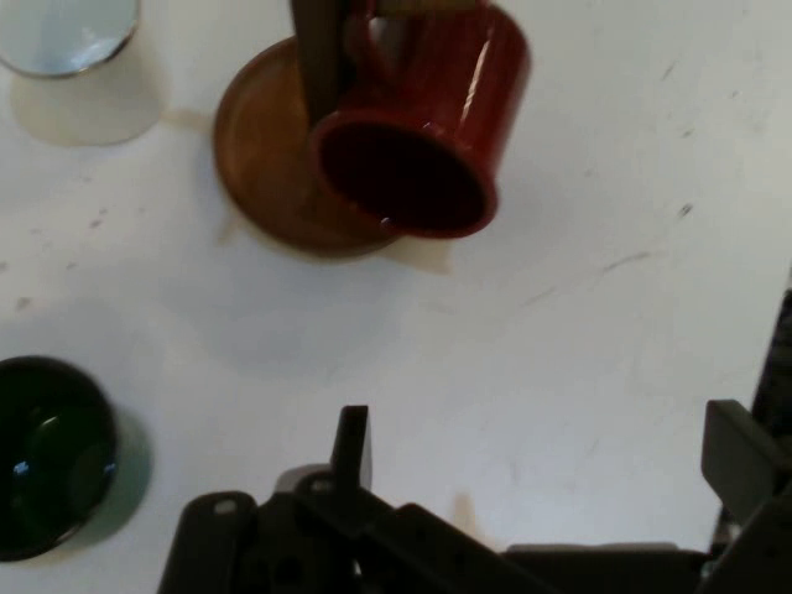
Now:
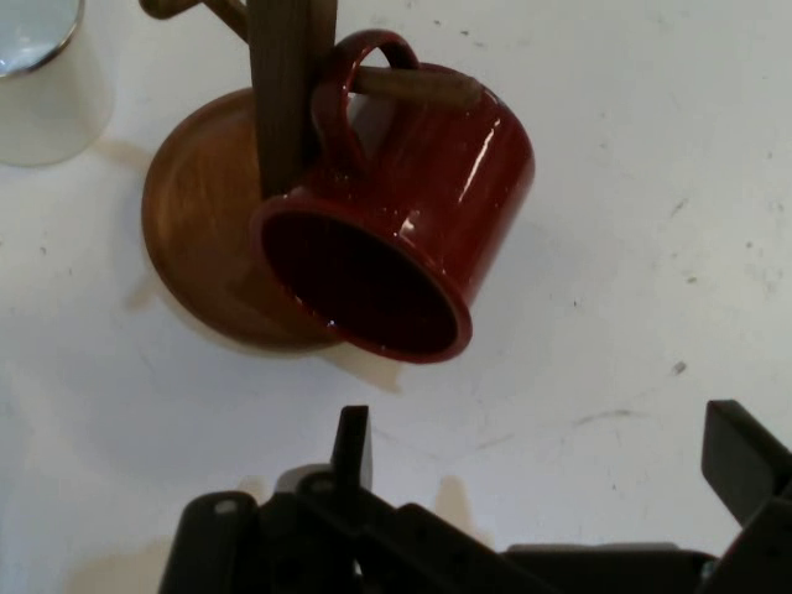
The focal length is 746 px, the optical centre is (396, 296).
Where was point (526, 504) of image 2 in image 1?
[573, 341]
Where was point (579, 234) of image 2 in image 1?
[583, 113]
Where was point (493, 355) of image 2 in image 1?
[525, 228]
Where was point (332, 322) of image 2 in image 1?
[385, 219]
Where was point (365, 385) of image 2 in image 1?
[420, 273]
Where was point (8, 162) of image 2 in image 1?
[95, 143]
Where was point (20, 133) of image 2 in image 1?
[104, 114]
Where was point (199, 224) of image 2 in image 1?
[262, 164]
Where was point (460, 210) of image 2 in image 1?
[476, 98]
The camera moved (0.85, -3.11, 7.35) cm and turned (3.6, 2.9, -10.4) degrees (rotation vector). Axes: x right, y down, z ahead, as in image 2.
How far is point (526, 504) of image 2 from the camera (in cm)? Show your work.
Match in image 1: (573, 341)
Lens distortion: small
Without the rotation = (573, 341) rotated by (-3.6, -2.9, 10.4) degrees = (520, 415)
Shift in y = 415 − 504 = -89 px
Pixels from centre = 415 − 296 = 119 px
Depth = (focal length × move down − pixels from centre × move ahead) ÷ shift = (746 × (-3.11) − 119 × 7.35) ÷ (-89) = (-2320.06 − 874.65) ÷ (-89) = -3194.71 ÷ (-89) = 35.9 cm
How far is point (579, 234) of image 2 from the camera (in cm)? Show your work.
Match in image 1: (583, 113)
Lens distortion: small
Without the rotation = (583, 113) rotated by (-3.6, -2.9, 10.4) degrees = (566, 196)
Shift in y = 196 − 234 = -38 px
Pixels from centre = 196 − 296 = -100 px
Depth = (focal length × move down − pixels from centre × move ahead) ÷ shift = (746 × (-3.11) − (-100) × 7.35) ÷ (-38) = (-2320.06 − (-735)) ÷ (-38) = -1585.06 ÷ (-38) = 41.7 cm
